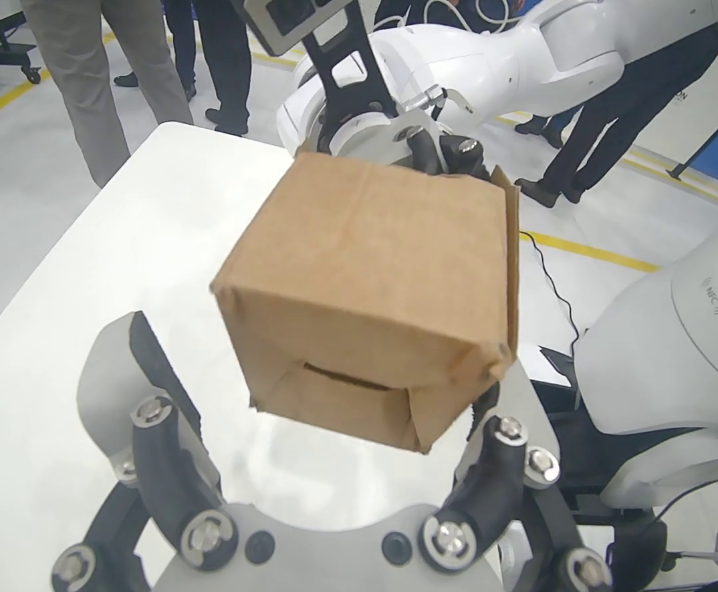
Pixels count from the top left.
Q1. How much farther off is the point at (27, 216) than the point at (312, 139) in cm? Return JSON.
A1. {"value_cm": 89.1}

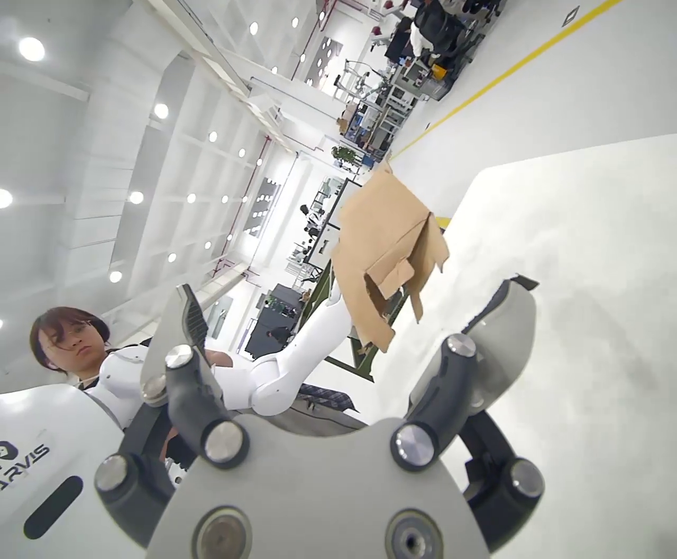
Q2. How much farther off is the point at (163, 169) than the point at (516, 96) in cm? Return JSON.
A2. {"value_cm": 255.6}

